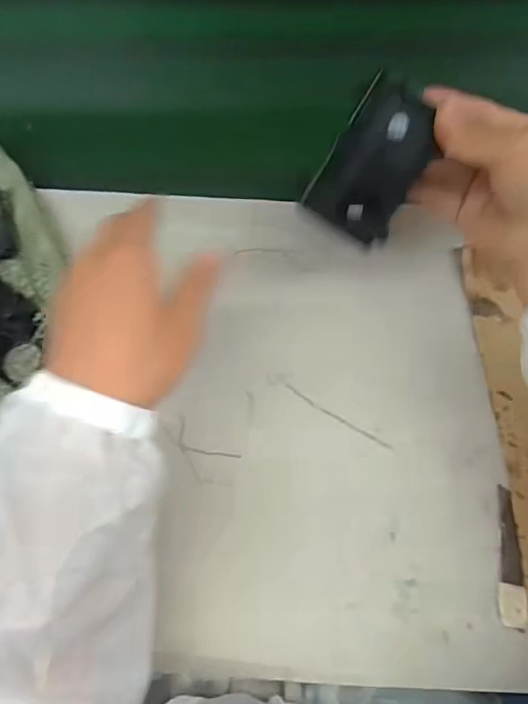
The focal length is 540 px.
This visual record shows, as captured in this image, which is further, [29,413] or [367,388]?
[367,388]

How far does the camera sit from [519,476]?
0.426 metres

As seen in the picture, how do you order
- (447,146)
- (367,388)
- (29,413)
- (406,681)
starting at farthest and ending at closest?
(367,388) > (406,681) > (447,146) > (29,413)

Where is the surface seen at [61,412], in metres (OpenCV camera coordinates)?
(-0.098, 0.029, 0.262)

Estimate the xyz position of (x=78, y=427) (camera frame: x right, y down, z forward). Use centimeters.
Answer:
(-8.9, 3.6, 25.9)

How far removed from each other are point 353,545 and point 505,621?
0.120 meters

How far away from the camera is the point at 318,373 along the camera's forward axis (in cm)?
45.5

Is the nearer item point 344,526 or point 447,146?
point 447,146

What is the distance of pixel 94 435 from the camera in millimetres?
260

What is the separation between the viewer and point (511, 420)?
1.441 ft

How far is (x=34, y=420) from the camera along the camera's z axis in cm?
26.3

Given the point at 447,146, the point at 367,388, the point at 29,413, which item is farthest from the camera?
the point at 367,388

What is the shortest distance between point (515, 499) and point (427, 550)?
81mm

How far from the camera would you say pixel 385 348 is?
449 mm

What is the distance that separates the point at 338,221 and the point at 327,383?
0.445 feet

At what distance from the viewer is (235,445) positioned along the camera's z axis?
1.440ft

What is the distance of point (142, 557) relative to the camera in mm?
318

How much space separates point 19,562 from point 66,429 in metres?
0.065

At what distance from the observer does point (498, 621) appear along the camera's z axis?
1.292 ft

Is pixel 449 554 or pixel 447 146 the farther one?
pixel 449 554

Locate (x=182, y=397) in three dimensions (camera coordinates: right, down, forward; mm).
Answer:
(-67, 38, 447)

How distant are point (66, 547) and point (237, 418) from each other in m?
0.211
